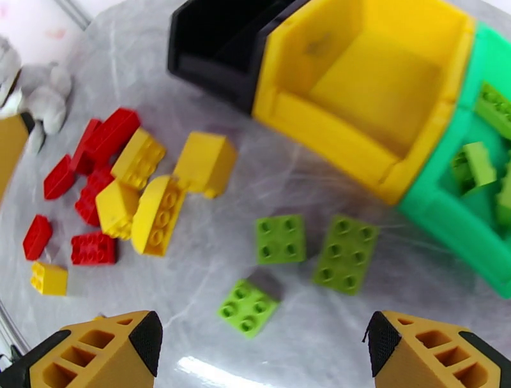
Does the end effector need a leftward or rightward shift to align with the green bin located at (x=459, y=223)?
right
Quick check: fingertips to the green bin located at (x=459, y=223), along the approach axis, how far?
~48 mm
